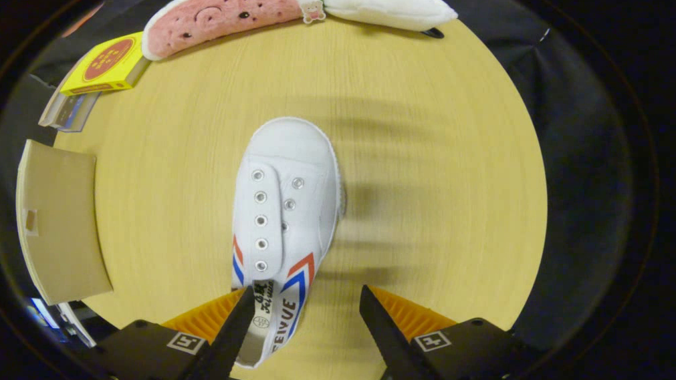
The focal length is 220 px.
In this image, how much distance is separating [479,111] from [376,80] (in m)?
0.141

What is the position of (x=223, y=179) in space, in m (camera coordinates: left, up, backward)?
(0.113, 0.013, -0.194)

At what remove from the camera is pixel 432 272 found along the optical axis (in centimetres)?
18.2

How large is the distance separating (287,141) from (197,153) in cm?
12.4

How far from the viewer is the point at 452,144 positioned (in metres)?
0.206

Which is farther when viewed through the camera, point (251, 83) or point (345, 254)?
point (251, 83)

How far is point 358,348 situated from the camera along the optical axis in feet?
0.548

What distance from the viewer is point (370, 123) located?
8.13 inches

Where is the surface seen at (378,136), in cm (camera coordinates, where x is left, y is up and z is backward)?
(-4.1, 6.0, -20.4)

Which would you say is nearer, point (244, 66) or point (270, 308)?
point (270, 308)

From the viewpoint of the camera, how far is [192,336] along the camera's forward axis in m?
0.054

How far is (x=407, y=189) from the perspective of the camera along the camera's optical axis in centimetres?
19.6

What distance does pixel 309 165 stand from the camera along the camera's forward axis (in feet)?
0.499

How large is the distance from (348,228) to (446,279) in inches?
4.81

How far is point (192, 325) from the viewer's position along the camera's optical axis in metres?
0.068

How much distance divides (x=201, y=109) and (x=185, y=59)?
161mm

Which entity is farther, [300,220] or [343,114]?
[343,114]

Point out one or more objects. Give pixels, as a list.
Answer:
- clear plastic case [69, 111]
